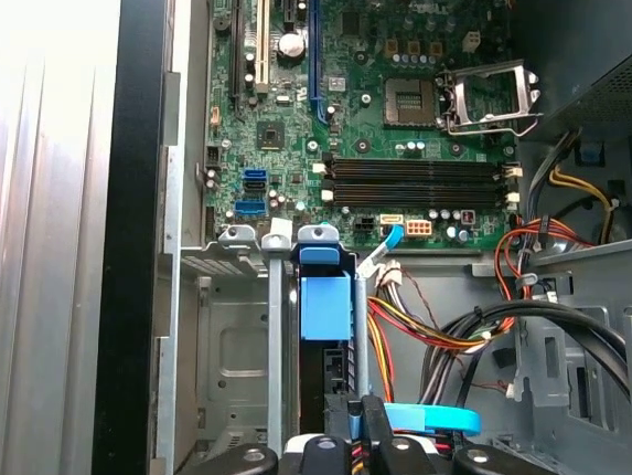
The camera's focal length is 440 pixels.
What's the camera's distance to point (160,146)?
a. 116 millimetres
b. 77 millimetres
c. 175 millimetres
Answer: c
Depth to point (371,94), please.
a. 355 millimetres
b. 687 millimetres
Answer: a
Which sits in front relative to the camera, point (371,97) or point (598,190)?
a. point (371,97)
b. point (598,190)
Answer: b
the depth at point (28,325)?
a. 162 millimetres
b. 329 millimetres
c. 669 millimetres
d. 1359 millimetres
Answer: b
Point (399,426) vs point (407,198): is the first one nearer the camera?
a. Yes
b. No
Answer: a
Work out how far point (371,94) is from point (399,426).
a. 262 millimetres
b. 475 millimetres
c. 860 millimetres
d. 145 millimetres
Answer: a
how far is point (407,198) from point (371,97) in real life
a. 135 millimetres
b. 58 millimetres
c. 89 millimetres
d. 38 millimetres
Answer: c
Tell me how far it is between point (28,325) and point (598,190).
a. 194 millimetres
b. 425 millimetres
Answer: b
